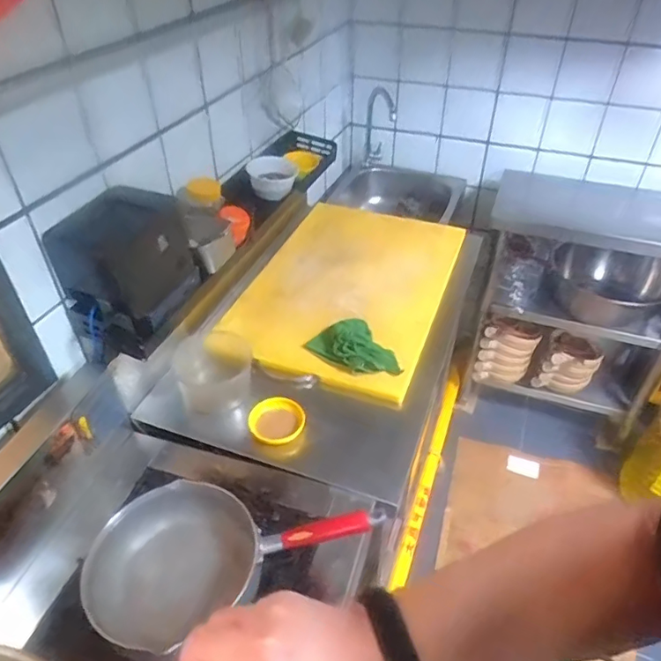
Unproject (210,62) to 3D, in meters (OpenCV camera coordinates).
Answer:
(-0.221, -0.493, 0.985)

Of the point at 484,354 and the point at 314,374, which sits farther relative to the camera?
the point at 484,354

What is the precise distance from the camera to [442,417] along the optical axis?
1668 mm

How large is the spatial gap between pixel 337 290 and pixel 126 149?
19.09 inches

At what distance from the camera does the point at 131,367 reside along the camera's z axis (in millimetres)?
865

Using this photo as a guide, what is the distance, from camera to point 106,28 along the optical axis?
758 mm

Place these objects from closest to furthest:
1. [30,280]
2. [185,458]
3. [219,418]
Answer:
1. [30,280]
2. [185,458]
3. [219,418]

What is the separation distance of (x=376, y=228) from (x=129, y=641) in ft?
2.850

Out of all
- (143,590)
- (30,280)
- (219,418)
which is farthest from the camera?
(219,418)

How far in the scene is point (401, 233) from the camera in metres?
1.154

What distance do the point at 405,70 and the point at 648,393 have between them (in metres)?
1.146

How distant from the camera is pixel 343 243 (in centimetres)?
115.0

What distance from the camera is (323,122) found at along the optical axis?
1.573 meters

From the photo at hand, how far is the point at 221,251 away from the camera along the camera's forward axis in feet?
3.032

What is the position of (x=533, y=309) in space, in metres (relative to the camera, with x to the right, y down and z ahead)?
(0.589, -0.060, 1.555)

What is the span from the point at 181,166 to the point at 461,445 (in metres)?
1.208

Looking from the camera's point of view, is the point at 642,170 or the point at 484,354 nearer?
the point at 642,170

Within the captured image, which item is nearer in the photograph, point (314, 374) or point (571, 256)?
point (314, 374)

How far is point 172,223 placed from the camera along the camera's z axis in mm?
825

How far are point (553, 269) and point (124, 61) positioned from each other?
1.167 metres

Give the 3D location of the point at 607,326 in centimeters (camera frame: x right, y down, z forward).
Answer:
(77.3, -1.1, 149.6)

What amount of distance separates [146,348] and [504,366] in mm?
1199

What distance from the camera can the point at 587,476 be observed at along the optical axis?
1.636 metres
